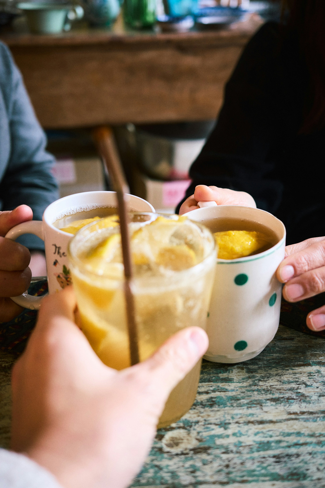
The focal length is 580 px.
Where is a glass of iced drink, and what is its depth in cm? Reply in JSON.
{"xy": [153, 291], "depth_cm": 35.9}
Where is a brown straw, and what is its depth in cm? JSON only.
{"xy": [120, 189], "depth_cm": 33.3}
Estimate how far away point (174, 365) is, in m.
0.364
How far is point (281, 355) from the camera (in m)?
0.483
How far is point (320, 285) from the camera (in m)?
0.471
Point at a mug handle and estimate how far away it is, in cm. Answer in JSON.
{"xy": [14, 235], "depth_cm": 48.7}
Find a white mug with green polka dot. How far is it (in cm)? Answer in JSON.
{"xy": [243, 293], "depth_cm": 42.8}
